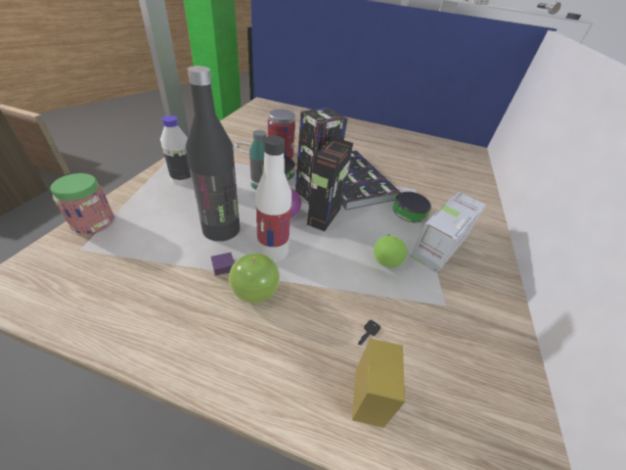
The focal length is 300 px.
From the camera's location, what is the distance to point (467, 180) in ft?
2.894

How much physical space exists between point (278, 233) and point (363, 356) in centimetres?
24.4

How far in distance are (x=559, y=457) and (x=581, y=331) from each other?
0.163 meters

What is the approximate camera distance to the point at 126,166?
87.04 inches

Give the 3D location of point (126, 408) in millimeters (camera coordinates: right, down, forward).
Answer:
(-668, 622, 1082)

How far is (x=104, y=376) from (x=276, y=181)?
364 millimetres

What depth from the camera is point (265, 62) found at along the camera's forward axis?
1.124 m

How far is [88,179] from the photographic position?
0.554 metres

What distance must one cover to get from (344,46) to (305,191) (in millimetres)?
623

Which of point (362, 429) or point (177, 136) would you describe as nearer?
point (362, 429)

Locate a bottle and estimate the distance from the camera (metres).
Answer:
(273,203), 0.481 metres

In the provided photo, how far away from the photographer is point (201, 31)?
1413 mm

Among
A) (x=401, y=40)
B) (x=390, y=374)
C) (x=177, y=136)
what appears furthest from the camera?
(x=401, y=40)

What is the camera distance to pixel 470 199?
635 mm

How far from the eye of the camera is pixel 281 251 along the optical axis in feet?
1.843

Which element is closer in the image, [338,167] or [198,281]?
[198,281]

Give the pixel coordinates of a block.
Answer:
[222, 263]

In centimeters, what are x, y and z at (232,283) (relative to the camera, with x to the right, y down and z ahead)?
(-12.5, 7.5, 46.9)

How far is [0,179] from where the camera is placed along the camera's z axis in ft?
5.487

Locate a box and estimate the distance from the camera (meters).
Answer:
[446,231], 0.546 meters
